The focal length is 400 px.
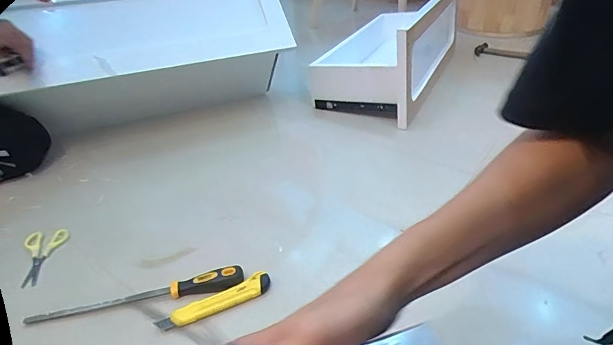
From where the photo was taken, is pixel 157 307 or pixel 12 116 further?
pixel 12 116

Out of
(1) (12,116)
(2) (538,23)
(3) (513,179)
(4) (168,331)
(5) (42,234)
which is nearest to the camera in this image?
(3) (513,179)

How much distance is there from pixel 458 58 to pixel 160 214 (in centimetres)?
134.2

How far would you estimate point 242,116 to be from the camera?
1.162 meters

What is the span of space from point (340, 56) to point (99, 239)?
0.949 meters

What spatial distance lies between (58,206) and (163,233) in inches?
9.16

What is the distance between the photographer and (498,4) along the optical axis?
156.3 cm

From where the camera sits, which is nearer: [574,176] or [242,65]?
[574,176]

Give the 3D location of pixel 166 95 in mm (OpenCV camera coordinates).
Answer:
(-361, -198, 1021)

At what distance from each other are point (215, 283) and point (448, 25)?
129.3 centimetres

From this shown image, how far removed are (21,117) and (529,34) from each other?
5.783 feet

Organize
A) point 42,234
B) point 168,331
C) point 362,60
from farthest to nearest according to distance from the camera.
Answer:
1. point 362,60
2. point 42,234
3. point 168,331

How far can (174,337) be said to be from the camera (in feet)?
1.721

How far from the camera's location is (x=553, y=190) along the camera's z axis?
28.9 centimetres

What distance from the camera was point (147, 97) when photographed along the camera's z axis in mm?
997

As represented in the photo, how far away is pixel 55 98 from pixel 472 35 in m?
1.481

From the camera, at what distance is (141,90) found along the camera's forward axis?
0.946 m

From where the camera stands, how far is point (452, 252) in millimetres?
271

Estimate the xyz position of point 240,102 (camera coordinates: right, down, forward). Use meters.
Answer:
(-0.198, -0.209, 1.184)

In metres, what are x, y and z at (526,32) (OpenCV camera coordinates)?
(0.897, -0.572, 1.618)

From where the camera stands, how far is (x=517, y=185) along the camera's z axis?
28.7 cm

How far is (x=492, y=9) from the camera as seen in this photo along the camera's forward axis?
1.569 metres

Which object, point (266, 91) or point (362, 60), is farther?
point (362, 60)
